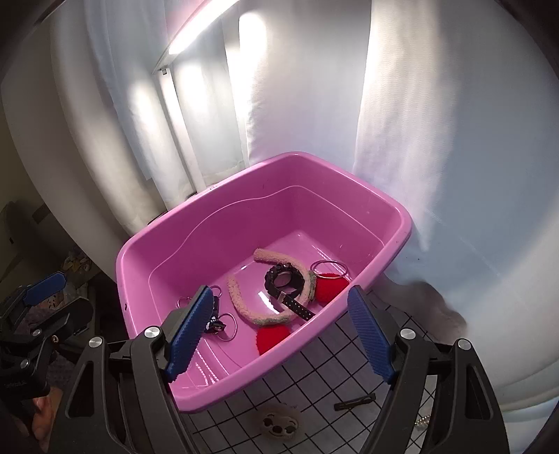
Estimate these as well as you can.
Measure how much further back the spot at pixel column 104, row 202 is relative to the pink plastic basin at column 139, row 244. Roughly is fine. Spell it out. one hundred seventy-six millimetres
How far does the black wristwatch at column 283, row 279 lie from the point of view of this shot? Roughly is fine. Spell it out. three hundred sixty-nine millimetres
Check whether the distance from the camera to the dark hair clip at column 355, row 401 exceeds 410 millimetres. no
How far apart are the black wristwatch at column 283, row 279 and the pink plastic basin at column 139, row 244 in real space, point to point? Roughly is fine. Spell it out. two hundred forty-three millimetres
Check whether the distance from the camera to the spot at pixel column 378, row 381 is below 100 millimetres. no
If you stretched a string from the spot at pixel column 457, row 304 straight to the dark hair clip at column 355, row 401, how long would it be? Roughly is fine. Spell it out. two hundred nineteen millimetres
